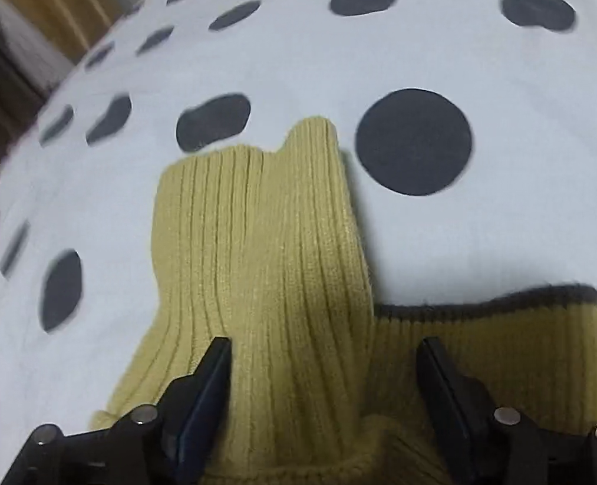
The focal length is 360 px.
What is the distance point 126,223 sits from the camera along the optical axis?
8.68 inches

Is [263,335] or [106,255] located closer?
[263,335]

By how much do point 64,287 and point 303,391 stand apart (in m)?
0.21

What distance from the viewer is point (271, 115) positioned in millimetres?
211

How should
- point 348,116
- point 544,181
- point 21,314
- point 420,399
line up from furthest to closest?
point 21,314
point 348,116
point 544,181
point 420,399

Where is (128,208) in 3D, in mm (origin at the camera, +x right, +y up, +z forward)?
(-116, 23, 227)

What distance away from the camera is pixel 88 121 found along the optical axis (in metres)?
0.34

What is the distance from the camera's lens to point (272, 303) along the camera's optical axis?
4.41 inches

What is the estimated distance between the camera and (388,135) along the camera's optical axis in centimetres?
16.9

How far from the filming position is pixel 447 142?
15.5 cm

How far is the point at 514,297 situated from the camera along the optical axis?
0.11 m

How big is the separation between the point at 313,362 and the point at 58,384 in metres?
0.19

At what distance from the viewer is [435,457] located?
8.5 cm

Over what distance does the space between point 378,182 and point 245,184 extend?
0.195ft

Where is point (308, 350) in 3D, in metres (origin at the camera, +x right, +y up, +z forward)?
(0.003, -0.031, 0.102)

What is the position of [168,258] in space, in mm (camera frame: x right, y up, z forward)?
(-61, -7, 161)

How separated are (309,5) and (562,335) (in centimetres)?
31.7

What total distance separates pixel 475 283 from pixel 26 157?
0.53 meters

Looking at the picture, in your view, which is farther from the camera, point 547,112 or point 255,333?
point 547,112

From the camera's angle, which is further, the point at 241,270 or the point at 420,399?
the point at 241,270

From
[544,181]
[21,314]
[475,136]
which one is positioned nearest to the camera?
[544,181]

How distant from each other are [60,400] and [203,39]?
33.8cm

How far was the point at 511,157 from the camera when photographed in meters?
0.14
